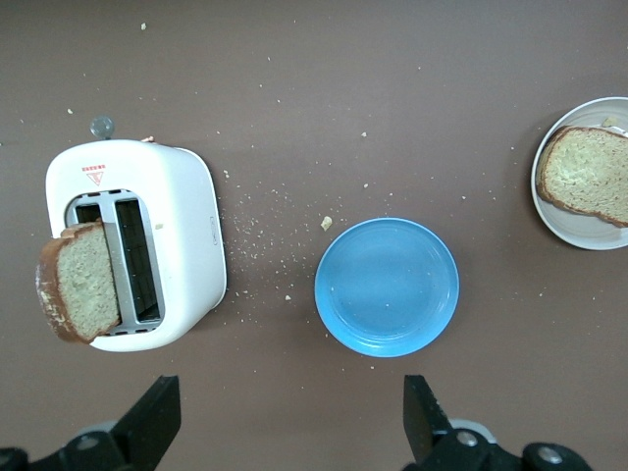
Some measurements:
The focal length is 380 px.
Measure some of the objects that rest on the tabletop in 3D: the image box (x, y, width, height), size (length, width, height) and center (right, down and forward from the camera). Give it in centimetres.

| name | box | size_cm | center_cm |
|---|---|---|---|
| blue plate | [315, 218, 144, 139] | [19.3, 19.3, 2.0] | [10.2, 7.3, 53.7] |

